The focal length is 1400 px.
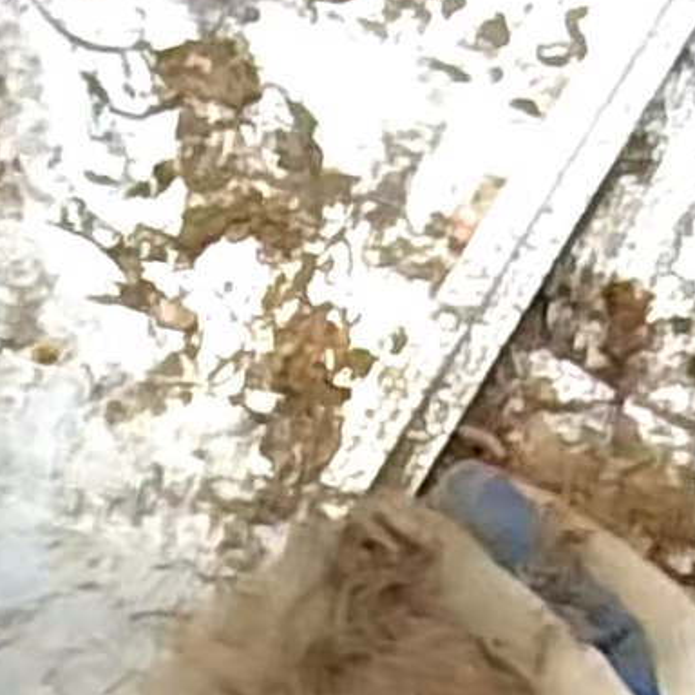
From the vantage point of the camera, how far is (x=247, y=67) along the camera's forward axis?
496mm

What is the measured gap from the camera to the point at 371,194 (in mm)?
489

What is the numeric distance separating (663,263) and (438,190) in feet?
0.266

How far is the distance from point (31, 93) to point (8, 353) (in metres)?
0.094

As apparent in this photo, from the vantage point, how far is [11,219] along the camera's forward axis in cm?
48.2

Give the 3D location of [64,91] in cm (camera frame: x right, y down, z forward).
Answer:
(-10.1, -9.2, 49.3)

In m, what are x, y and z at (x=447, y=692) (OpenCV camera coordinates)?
(0.017, 0.059, 0.248)

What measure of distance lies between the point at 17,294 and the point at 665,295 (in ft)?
0.717

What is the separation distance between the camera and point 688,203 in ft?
1.557

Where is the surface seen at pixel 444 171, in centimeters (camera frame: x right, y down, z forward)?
(3.4, -6.3, 49.2)

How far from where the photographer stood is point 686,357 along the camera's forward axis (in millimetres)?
460

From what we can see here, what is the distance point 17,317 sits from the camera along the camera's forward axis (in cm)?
47.7

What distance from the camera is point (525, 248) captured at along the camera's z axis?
429 millimetres

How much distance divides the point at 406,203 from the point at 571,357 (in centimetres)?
8.1

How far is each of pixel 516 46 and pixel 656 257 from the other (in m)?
0.095

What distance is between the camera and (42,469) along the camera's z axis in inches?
18.43

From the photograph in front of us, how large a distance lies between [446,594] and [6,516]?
9.25 inches

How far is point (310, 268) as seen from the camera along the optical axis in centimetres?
48.3
